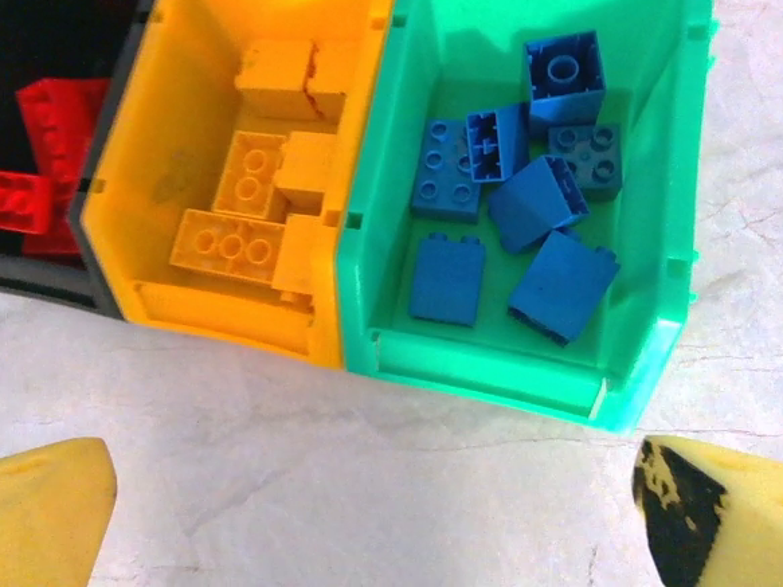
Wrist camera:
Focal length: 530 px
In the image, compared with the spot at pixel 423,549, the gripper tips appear higher.
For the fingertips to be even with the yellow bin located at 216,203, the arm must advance 8 inches.
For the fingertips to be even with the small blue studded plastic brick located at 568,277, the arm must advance 5 inches.
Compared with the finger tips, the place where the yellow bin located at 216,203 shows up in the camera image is higher.
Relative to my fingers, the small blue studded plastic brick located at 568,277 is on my right.
